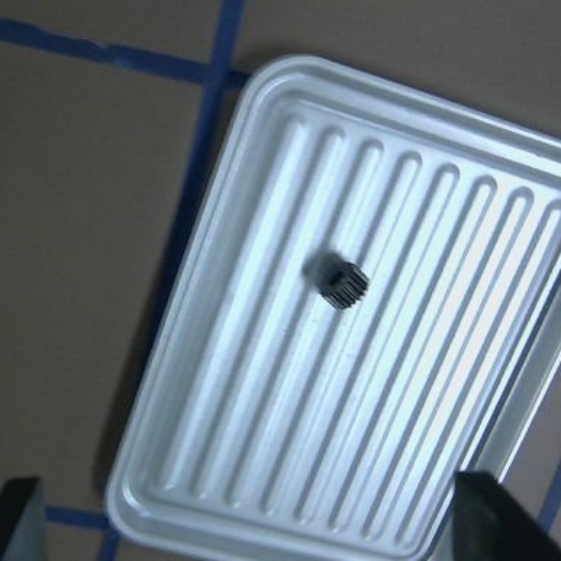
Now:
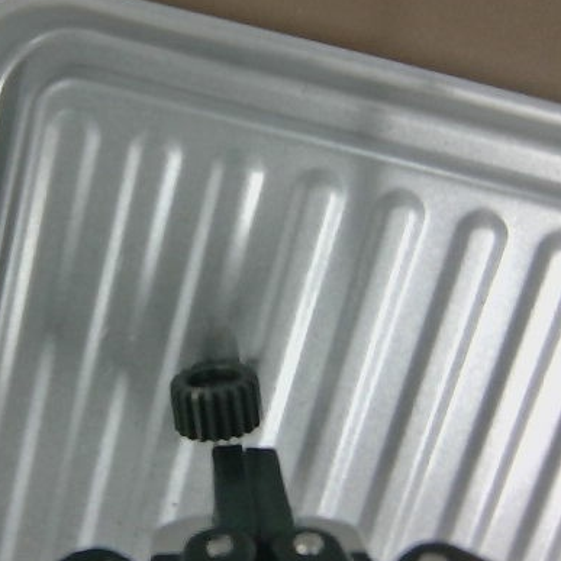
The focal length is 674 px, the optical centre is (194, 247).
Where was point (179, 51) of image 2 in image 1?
[352, 89]
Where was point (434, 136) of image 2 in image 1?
[468, 139]
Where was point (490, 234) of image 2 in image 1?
[488, 188]
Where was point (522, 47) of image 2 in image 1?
[513, 98]
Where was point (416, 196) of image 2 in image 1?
[457, 167]
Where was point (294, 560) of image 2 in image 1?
on the gripper
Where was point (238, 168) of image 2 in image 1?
[372, 149]
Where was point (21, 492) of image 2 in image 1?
[240, 311]
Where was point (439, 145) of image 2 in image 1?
[470, 143]
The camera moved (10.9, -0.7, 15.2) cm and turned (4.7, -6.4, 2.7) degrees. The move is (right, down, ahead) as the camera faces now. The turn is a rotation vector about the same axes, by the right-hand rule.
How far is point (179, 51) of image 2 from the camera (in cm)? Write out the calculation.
In image 1: (352, 89)
Lens distortion: small
Corrected for the turn = (352, 89) rotated by (-4.7, 6.4, -2.7) degrees = (424, 133)
Disparity in x = 424 - 179 = 245 px
Pixels from centre = 424 - 194 = 230 px
Depth = (focal length * move right - pixels from centre * move ahead) / disparity = (674 * 10.9 - 230 * 15.2) / 245 = (7346.6 - 3496) / 245 = 3850.6 / 245 = 15.7 cm
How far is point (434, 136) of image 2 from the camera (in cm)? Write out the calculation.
In image 1: (468, 139)
Lens distortion: small
Corrected for the turn = (468, 139) rotated by (-4.7, 6.4, -2.7) degrees = (552, 176)
Disparity in x = 552 - 434 = 118 px
Pixels from centre = 552 - 194 = 358 px
Depth = (focal length * move right - pixels from centre * move ahead) / disparity = (674 * 10.9 - 358 * 15.2) / 118 = (7346.6 - 5441.6) / 118 = 1905 / 118 = 16.1 cm
